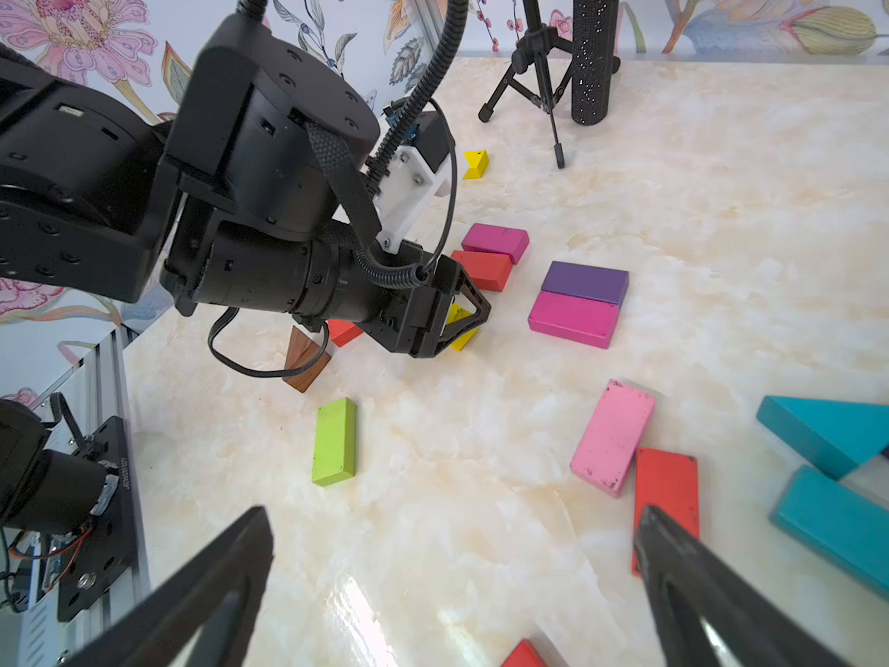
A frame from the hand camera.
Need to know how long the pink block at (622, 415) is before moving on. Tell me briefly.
Looks like 6.1 cm.
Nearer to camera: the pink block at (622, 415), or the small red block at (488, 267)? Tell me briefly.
That would be the pink block.
